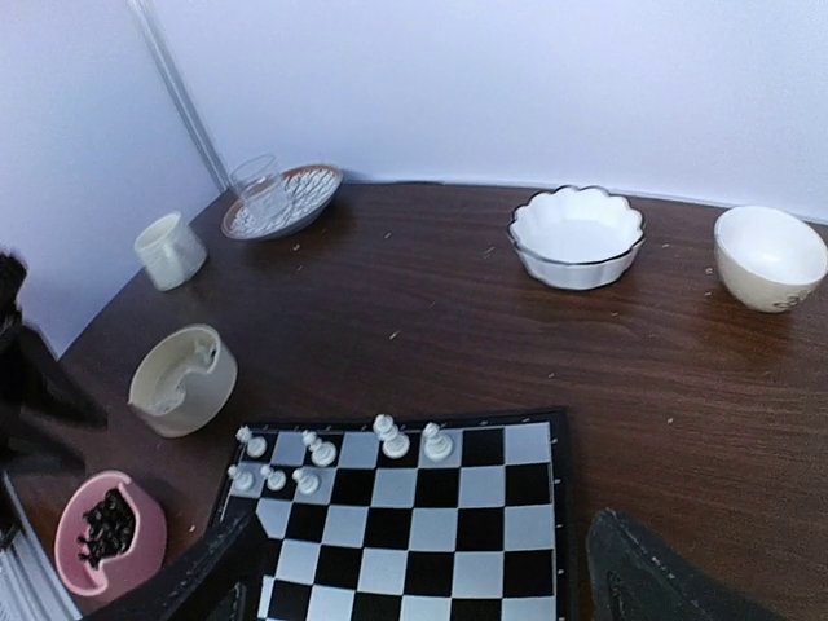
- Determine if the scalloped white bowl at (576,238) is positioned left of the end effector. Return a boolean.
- False
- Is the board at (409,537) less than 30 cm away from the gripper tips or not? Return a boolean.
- True
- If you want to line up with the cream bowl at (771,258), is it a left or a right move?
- Right.
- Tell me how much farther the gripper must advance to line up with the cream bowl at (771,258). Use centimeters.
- Roughly 26.9 cm.
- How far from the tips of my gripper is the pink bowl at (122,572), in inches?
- Roughly 13.1 in.
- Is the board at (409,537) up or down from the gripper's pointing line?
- Down.
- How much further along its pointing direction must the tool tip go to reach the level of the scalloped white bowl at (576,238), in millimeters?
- Roughly 384 mm.
